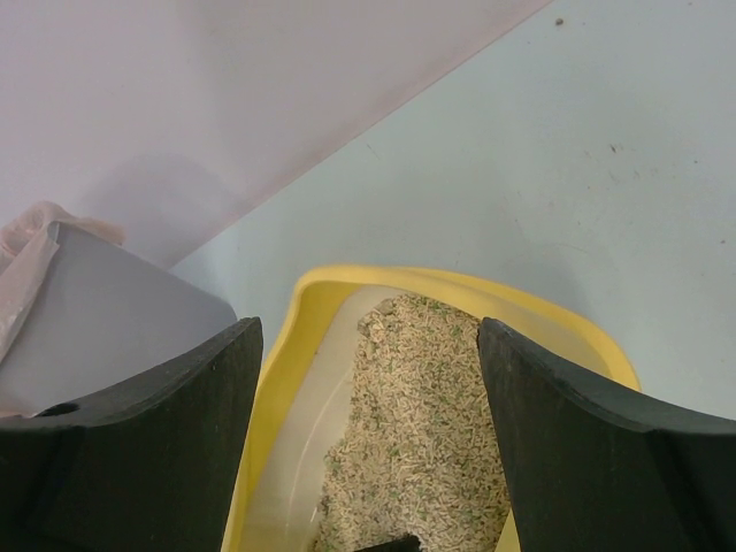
**Question:** Next: depth of the spot at pixel x=110, y=100 minus depth of the spot at pixel x=361, y=478.
(1) 24.8 inches
(2) 6.4 inches
(3) 12.6 inches
**Answer:** 2

**Question:** What's the distance from my viewpoint to the spot at pixel x=129, y=122?
(1) 14.1 inches
(2) 24.2 inches
**Answer:** 2

**Question:** Has the spot at pixel x=487, y=181 got more than 10 inches of space between it and the camera?
(1) Yes
(2) No
**Answer:** 1

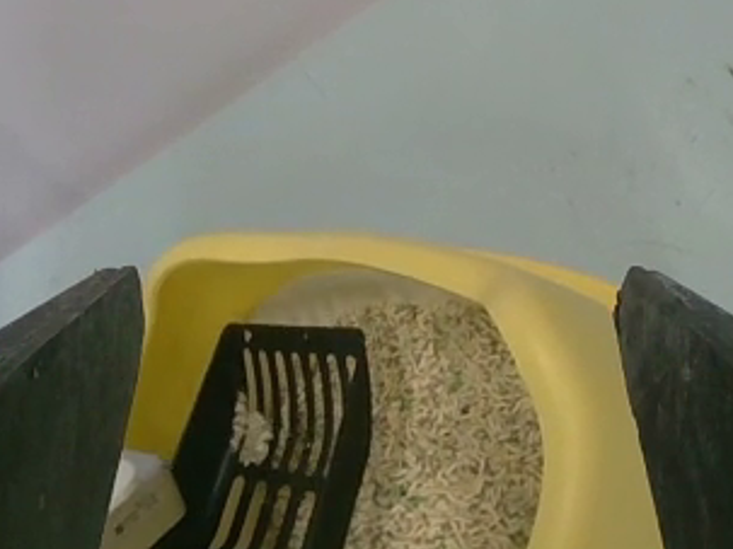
**Question:** Next: depth of the spot at pixel x=354, y=211 minus depth of the spot at pixel x=320, y=463.
(1) 3.4 inches
(2) 6.9 inches
**Answer:** 2

**Question:** What's the distance from my viewpoint to the spot at pixel x=231, y=155?
(1) 28.1 inches
(2) 40.5 inches
**Answer:** 1

**Question:** Has the spot at pixel x=601, y=417 got more than 20 inches of space between it and the camera?
(1) No
(2) Yes
**Answer:** 1

